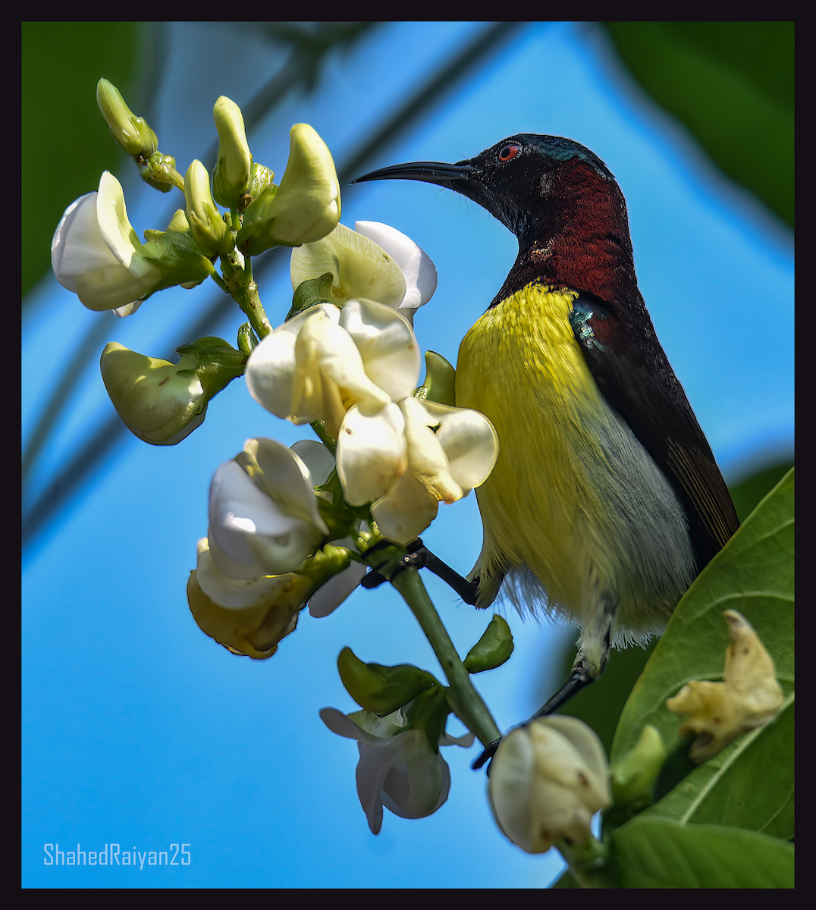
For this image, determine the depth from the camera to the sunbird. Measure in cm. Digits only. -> 13.5
